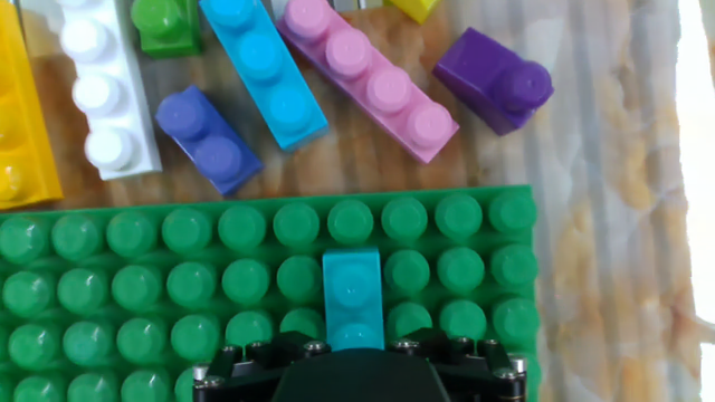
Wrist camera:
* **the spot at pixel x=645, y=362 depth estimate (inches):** 13.5
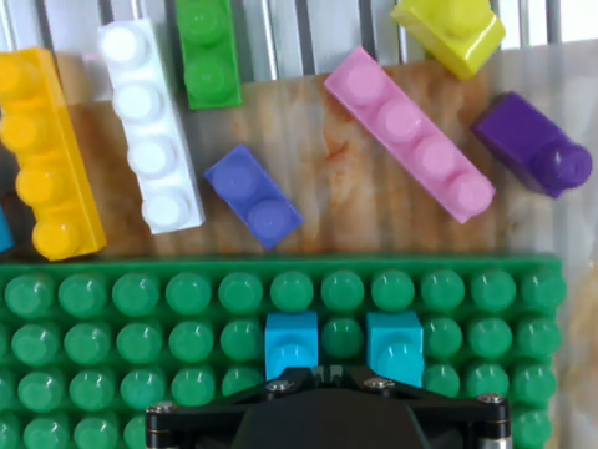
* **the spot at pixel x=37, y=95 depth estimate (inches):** 13.7
